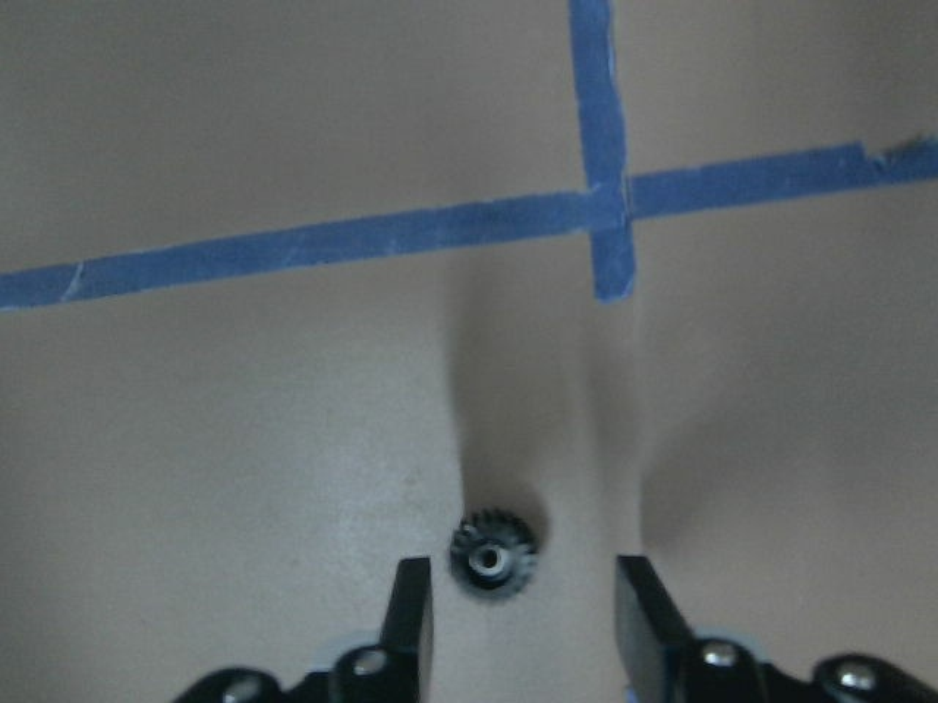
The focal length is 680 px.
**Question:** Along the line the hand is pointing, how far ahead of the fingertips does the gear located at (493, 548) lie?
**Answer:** 17 millimeters

